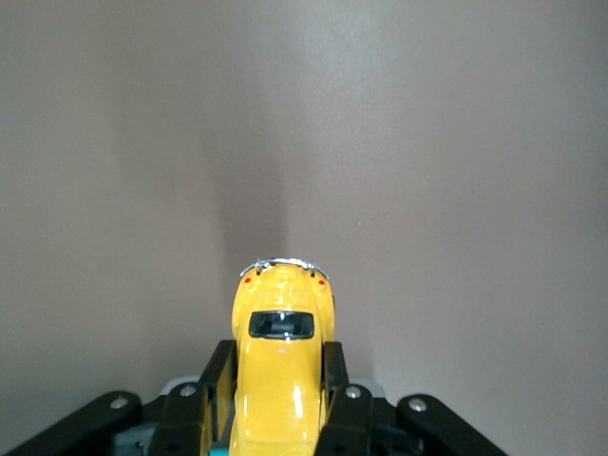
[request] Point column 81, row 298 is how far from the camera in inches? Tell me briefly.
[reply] The scene depth at point column 81, row 298 is 11.6 inches.
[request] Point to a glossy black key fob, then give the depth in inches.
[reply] I can't spot any glossy black key fob.
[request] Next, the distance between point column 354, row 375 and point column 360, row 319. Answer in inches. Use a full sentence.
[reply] Point column 354, row 375 and point column 360, row 319 are 1.8 inches apart.
